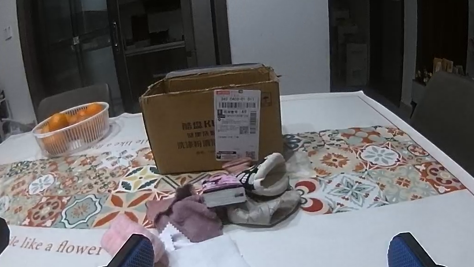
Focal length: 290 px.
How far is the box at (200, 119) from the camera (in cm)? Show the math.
Physical span ~ 23.3 cm
Opposite edges: (144, 126), (281, 111)
Apparent span = sqrt((281 - 144)**2 + (126 - 111)**2) = 138 px
Distance from the camera = focal length * physical span / apparent span = 290 * 23.3 / 138 = 49.0 cm
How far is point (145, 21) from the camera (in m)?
3.363
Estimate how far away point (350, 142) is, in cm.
57.6
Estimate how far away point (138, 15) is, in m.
3.298
